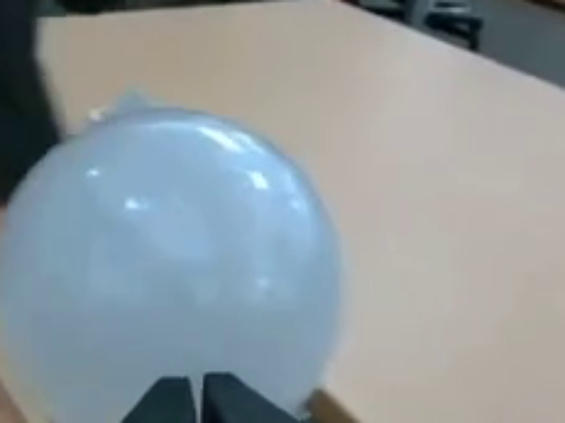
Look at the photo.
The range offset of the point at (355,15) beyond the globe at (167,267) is 125.4 centimeters.
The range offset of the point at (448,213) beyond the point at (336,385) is 25.0 centimeters.
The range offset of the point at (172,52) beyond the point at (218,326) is 94.7 centimeters.
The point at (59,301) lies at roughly 12.7 centimeters from the camera.
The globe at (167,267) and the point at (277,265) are 1.8 centimeters apart.
